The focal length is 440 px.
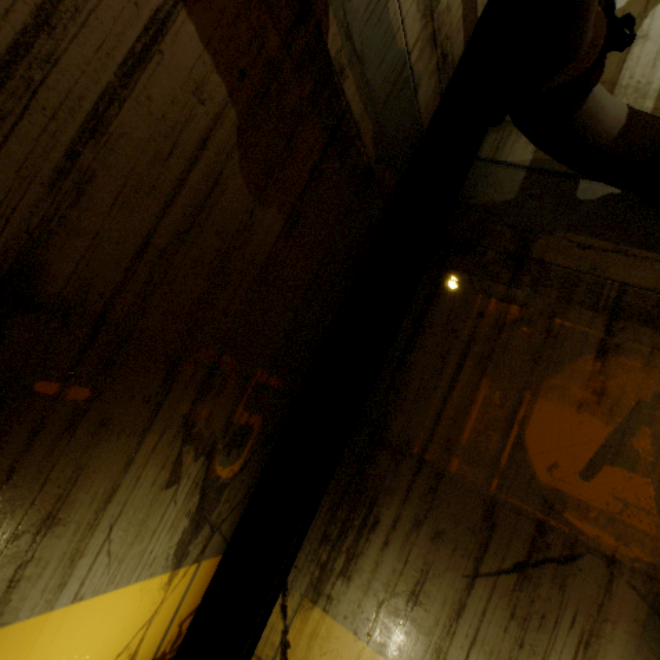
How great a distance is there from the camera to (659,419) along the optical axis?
3199mm

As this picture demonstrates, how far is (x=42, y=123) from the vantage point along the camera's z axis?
1.30 meters

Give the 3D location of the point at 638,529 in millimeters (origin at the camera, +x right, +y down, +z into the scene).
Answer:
(1986, 1267, 3088)

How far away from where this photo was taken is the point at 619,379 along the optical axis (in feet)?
10.9

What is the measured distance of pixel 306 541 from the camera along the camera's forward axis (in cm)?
369

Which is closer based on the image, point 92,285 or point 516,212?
point 92,285

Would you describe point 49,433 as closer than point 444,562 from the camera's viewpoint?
Yes

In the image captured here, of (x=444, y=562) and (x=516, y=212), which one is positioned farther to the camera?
(x=516, y=212)

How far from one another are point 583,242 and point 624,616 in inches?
101

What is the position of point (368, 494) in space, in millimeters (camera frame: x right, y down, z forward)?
(294, 1277, 3642)

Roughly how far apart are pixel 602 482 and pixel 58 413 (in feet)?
11.0

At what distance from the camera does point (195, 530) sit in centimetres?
312

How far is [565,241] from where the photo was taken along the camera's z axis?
3689 millimetres

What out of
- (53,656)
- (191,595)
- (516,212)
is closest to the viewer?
(53,656)

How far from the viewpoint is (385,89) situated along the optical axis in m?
3.14

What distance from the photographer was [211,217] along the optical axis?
2102 millimetres

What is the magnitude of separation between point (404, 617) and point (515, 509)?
3.60 ft

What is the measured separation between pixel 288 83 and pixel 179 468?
7.42 ft

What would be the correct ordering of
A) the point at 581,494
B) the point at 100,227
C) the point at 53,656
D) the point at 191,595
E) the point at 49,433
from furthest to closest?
the point at 191,595 > the point at 581,494 > the point at 53,656 > the point at 49,433 > the point at 100,227

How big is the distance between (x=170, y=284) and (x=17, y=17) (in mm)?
1127

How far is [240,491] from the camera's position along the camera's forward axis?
3.50 meters

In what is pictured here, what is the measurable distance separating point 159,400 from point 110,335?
55 centimetres

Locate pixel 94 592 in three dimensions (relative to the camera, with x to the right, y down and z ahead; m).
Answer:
(-1.26, 1.38, 2.42)
